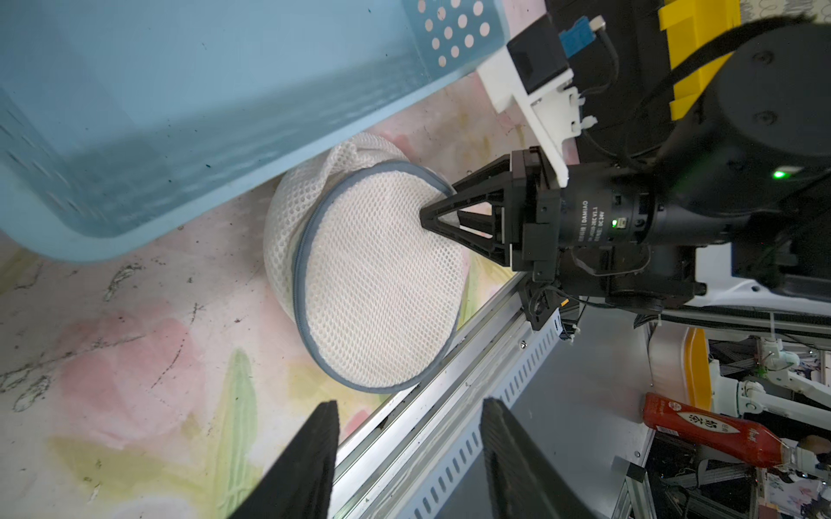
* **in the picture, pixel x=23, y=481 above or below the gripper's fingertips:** below
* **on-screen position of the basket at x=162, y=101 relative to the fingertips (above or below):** above
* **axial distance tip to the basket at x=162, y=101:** 125 mm
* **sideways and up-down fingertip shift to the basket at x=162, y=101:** 143 mm to the left / 85 mm up
